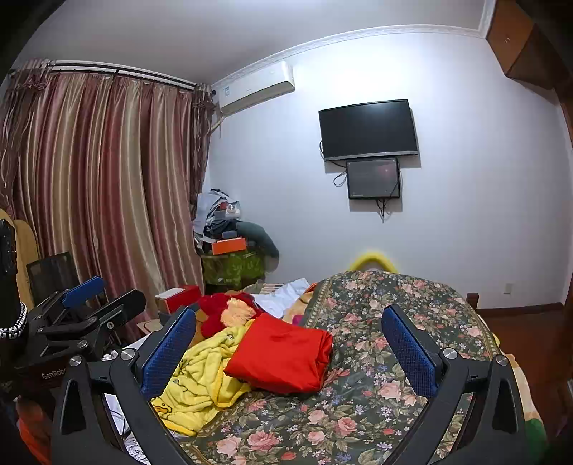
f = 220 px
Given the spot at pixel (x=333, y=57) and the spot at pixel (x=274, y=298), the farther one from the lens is the spot at pixel (x=333, y=57).
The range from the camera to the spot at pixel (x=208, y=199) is 2.13 meters.
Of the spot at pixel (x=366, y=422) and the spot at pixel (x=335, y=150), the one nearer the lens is the spot at pixel (x=366, y=422).
